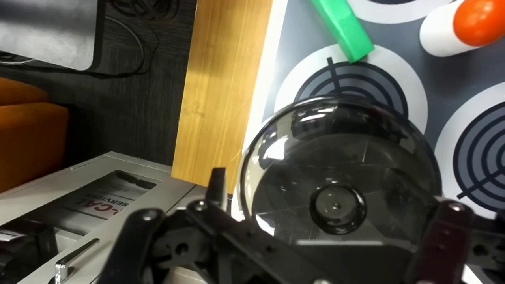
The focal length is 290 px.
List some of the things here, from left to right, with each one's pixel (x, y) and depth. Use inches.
1. white metal cabinet: [15, 202]; 31.1 in
2. orange cushioned seat: [33, 129]; 36.3 in
3. gray panel: [62, 32]; 14.5 in
4. green block: [337, 15]; 7.6 in
5. orange and white bottle: [457, 27]; 6.4 in

